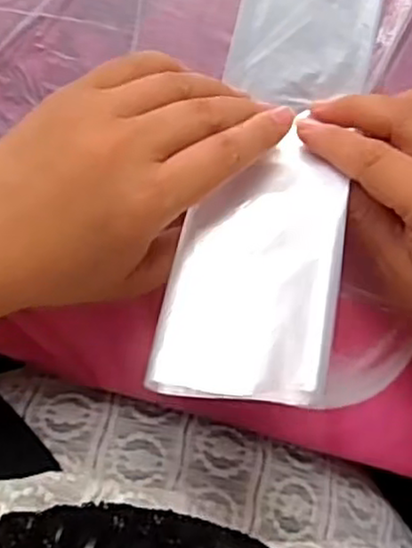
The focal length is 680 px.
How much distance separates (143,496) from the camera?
29.8cm

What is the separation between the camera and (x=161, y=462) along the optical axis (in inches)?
12.89

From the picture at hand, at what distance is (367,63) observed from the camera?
0.288m

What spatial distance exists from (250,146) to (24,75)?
10.6 centimetres

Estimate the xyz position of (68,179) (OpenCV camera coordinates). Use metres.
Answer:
(-0.047, -0.033, 0.236)

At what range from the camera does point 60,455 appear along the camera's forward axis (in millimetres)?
323

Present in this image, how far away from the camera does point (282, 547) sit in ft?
0.956

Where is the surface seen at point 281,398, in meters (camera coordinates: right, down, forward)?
(0.024, 0.037, 0.219)

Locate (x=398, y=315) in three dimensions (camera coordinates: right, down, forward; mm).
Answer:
(86, 18, 308)

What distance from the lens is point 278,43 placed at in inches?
11.25

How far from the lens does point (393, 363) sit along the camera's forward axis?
0.317 m

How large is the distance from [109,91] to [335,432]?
0.185 metres

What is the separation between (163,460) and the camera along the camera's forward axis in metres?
0.328

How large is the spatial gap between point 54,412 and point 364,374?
14.2 centimetres

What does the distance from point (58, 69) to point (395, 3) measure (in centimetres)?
15.2

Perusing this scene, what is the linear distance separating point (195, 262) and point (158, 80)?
7.0 cm

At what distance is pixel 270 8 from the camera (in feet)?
0.929
